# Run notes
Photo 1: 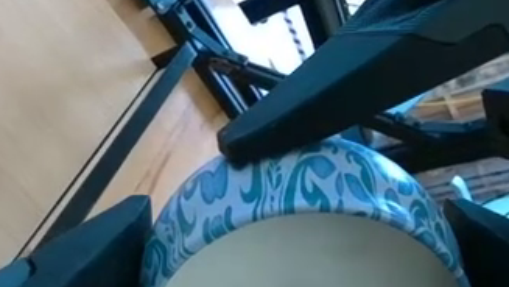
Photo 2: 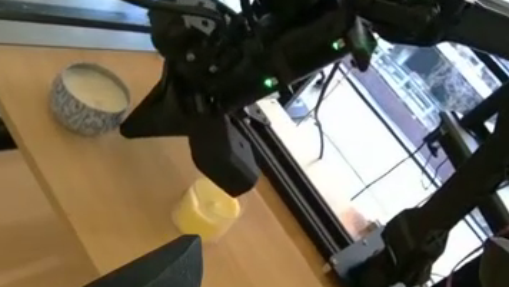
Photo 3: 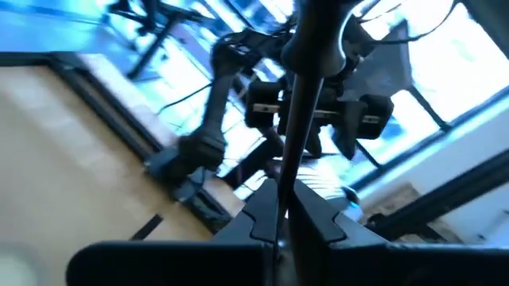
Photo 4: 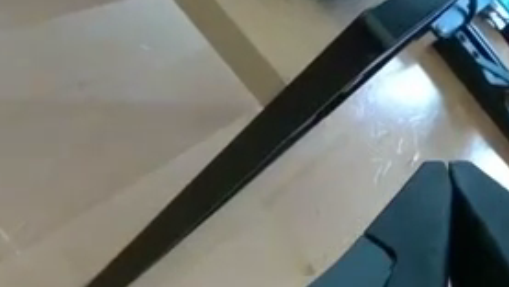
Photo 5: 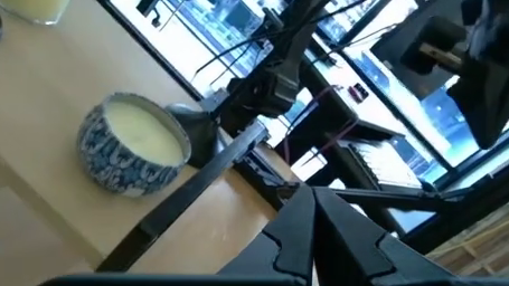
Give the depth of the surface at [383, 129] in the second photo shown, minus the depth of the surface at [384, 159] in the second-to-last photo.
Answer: 295 cm
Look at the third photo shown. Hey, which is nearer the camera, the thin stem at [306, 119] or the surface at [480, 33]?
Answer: the thin stem at [306, 119]
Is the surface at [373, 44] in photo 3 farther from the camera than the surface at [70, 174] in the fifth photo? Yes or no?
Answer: yes
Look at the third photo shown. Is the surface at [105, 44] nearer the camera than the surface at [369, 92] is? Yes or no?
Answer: no
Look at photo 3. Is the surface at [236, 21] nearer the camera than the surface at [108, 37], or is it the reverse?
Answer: the surface at [108, 37]
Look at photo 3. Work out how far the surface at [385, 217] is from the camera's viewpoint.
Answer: 49 cm
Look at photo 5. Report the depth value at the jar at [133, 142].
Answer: 20 cm
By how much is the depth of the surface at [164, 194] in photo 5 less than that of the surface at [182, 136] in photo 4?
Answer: 9 cm
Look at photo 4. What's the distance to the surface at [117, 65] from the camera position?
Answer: 33 cm
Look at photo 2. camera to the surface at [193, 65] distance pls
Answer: 34 cm
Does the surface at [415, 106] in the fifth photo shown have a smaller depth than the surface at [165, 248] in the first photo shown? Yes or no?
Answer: no
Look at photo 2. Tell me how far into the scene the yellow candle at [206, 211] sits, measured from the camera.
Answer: 38 cm
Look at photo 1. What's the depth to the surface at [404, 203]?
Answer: 8 cm
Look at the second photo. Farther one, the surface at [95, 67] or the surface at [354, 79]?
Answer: the surface at [354, 79]
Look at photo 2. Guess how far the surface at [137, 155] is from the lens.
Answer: 43 cm
